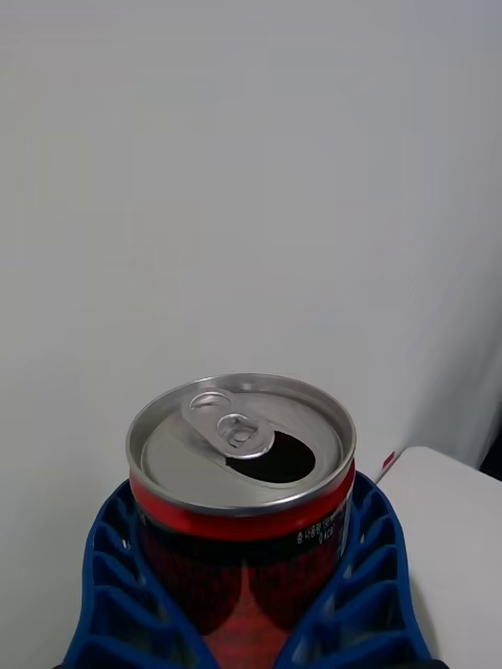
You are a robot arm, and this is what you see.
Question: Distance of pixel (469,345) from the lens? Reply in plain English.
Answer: That's 78.8 cm.

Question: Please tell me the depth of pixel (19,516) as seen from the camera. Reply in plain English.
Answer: About 22.9 cm from the camera.

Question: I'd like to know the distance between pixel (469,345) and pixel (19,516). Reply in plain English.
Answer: It's about 79.1 cm.

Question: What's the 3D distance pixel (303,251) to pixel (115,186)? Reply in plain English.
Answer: About 17.4 cm, straight-line.

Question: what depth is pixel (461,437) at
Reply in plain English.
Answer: The camera is 96.9 cm from pixel (461,437).

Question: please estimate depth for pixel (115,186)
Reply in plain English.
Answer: It's roughly 21.1 cm from the lens.

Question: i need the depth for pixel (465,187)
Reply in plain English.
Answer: Approximately 54.6 cm.

